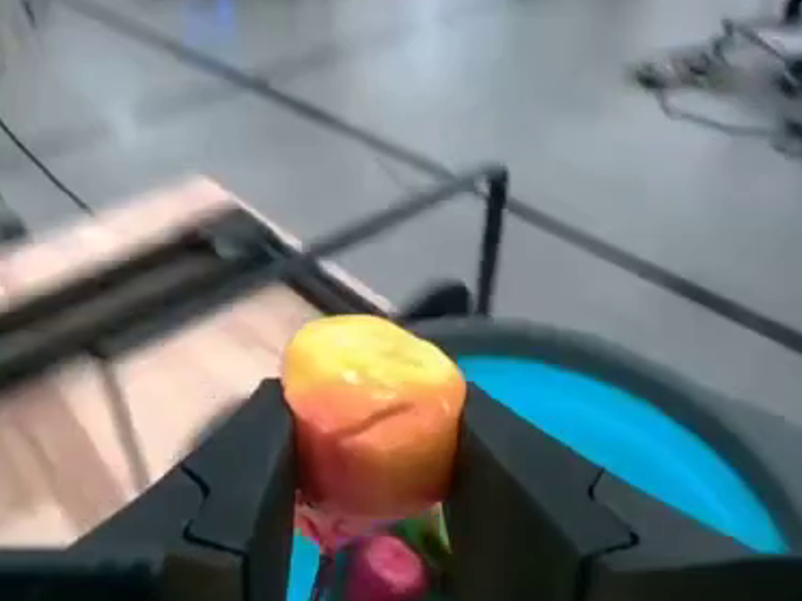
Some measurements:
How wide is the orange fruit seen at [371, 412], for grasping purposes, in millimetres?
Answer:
about 22 millimetres
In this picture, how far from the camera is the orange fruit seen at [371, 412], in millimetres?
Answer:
about 90 millimetres
